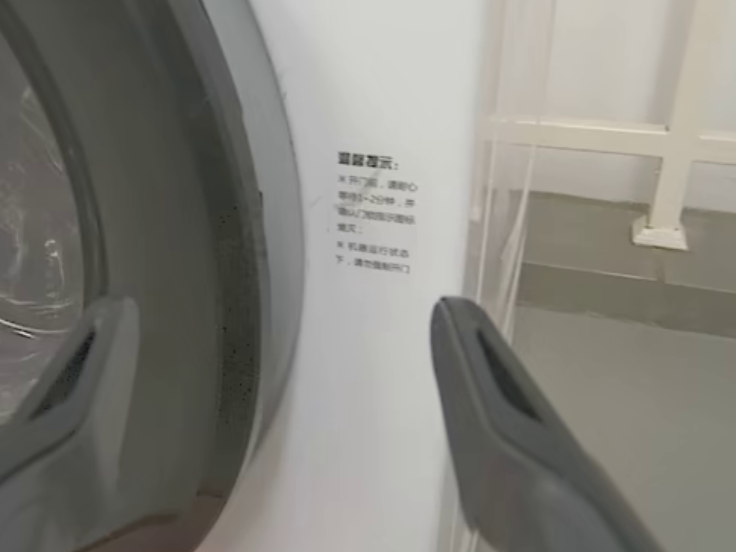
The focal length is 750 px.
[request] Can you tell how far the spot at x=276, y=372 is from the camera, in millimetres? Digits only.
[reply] 305
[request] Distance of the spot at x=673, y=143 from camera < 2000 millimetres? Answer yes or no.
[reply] yes
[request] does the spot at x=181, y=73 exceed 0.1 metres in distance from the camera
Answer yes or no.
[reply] yes
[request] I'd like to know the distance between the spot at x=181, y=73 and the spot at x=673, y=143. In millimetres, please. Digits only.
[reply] 1062
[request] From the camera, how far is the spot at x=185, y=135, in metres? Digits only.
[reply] 0.244
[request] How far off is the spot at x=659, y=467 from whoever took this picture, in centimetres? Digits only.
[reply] 87.4
